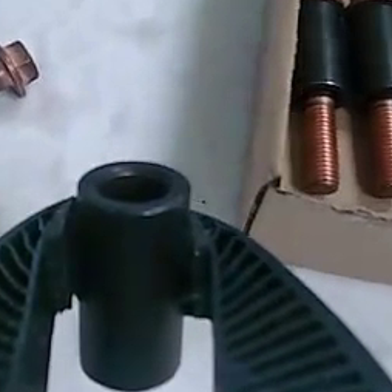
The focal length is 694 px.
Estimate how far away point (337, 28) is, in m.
0.233
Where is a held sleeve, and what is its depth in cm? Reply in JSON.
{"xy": [136, 275], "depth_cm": 11.7}
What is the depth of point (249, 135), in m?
0.227
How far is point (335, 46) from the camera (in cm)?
23.0
